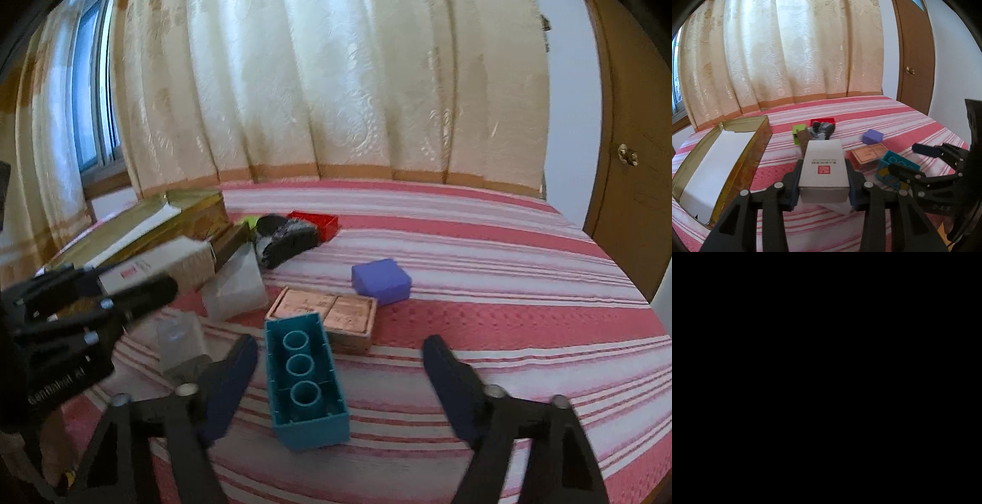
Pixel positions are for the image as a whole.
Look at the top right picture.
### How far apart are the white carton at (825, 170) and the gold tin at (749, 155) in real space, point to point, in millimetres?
Approximately 152 millimetres.

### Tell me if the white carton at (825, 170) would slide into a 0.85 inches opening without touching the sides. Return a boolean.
False

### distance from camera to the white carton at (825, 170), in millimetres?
Its depth is about 98 millimetres.

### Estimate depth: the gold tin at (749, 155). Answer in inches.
Looks like 6.9 inches.

